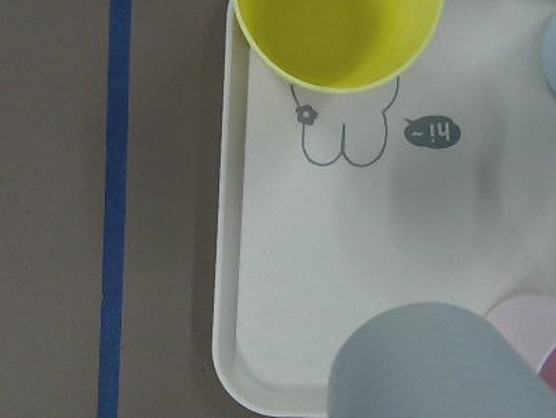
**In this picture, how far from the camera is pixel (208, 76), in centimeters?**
The camera is 32.7 cm from pixel (208, 76).

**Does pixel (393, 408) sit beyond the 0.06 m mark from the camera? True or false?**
true

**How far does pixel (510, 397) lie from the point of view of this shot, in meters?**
Maybe 0.155 m.

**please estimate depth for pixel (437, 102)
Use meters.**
0.336 m from the camera.

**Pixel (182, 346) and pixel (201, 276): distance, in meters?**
It's about 0.037 m.

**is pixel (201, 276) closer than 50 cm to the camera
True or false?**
true

